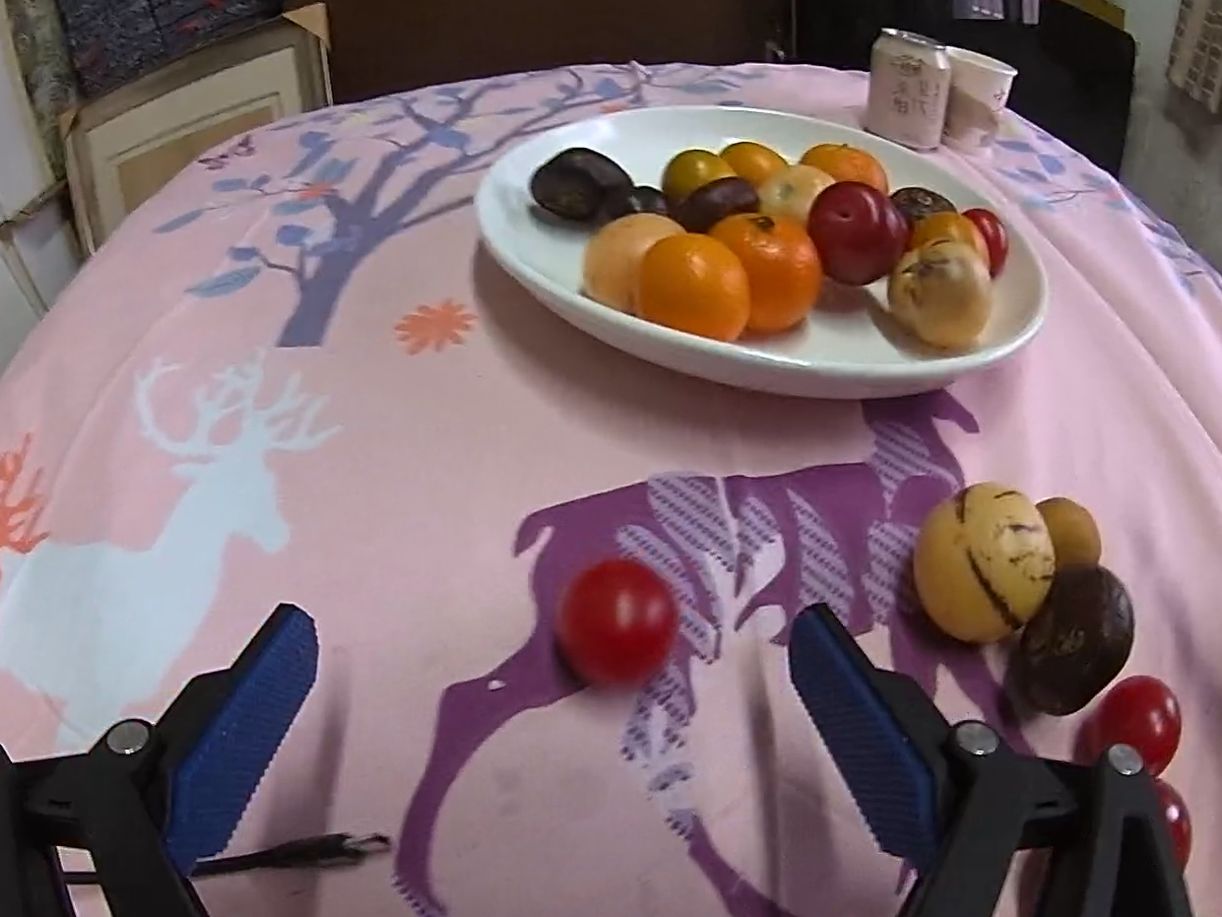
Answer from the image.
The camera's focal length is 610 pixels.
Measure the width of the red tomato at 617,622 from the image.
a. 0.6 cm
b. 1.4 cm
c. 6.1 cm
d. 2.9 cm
d.
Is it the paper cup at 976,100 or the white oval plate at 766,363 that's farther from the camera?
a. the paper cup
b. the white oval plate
a.
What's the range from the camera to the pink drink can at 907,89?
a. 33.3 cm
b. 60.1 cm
a.
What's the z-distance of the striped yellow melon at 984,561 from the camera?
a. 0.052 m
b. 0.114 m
b.
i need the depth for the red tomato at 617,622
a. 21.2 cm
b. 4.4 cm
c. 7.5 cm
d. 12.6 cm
d.
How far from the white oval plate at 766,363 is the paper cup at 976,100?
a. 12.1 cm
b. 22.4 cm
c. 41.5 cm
c.
